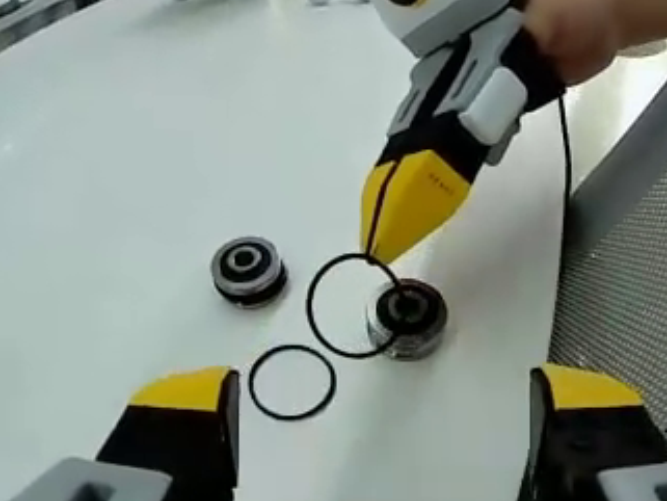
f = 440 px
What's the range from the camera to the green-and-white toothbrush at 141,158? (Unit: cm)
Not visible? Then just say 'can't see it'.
can't see it
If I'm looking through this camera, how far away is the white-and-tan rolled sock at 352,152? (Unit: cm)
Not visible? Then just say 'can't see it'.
can't see it
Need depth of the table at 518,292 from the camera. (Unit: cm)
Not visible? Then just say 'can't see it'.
24.1 cm
